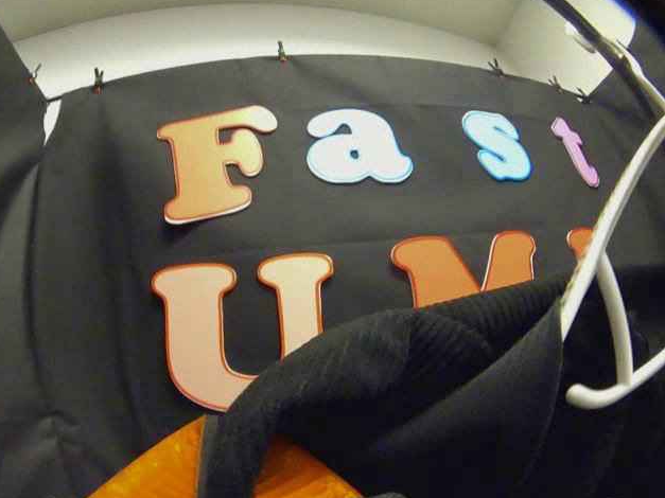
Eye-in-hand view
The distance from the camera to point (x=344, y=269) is 64.8 cm.
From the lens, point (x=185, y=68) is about 83.2 cm away.
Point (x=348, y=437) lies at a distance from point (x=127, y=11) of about 225.8 cm.
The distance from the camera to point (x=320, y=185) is 71.2 cm.
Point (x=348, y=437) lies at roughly 15.1 cm from the camera.
